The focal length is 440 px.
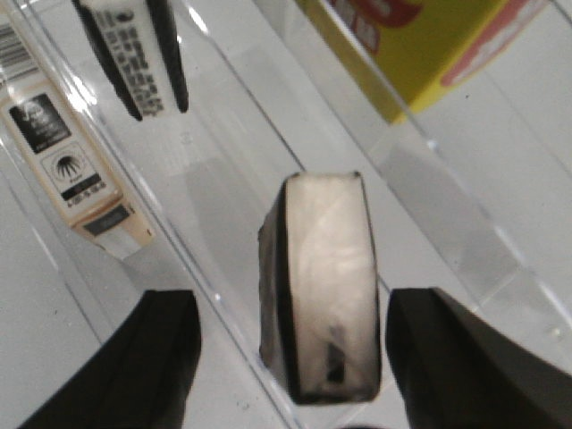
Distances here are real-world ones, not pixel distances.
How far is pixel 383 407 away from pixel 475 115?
0.673ft

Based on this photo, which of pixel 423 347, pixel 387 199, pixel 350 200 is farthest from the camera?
pixel 387 199

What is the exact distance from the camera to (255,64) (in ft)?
0.98

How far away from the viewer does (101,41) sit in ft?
0.46

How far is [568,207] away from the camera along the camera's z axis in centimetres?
30.7

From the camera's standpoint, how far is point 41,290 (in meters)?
0.24

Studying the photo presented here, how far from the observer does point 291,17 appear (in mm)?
155

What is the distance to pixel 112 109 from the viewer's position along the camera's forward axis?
0.877 ft

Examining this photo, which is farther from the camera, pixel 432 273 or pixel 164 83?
pixel 432 273

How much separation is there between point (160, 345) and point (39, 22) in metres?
0.25

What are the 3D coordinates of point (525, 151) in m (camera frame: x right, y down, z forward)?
(0.171, -0.037, 0.314)

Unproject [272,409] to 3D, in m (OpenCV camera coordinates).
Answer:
(-0.006, 0.113, 0.244)

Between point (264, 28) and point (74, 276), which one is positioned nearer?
point (74, 276)

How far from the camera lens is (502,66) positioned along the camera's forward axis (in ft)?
1.08

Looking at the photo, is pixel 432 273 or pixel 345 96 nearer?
pixel 345 96

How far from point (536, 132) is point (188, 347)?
310 millimetres

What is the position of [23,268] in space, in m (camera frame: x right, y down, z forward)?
(-0.143, 0.035, 0.244)

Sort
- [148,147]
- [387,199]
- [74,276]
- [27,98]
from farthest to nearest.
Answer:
[387,199] → [148,147] → [74,276] → [27,98]

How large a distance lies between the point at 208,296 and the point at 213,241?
0.104ft

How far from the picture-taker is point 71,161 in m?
0.17

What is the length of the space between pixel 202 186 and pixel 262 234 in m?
0.11

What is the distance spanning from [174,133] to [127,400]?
0.712ft

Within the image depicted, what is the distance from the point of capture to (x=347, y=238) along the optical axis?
0.375 feet
